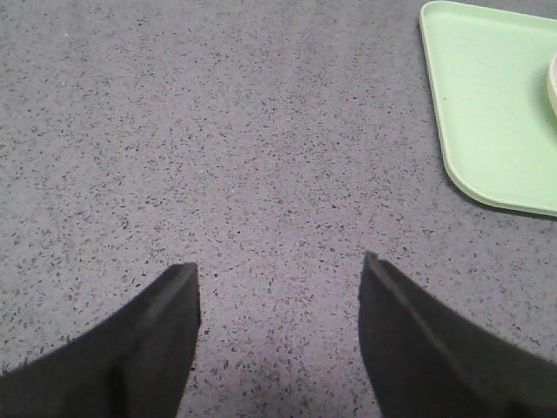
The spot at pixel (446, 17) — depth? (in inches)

Roughly 18.1in.

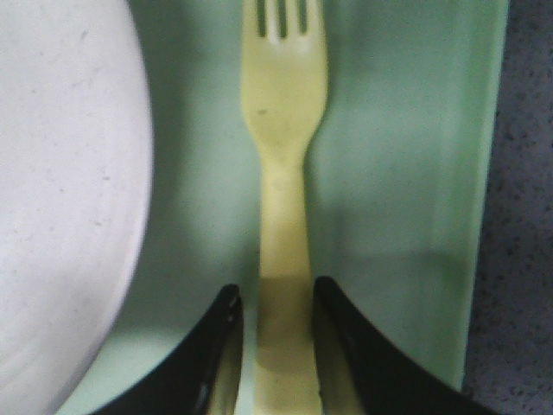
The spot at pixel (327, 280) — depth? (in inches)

Roughly 4.4in.

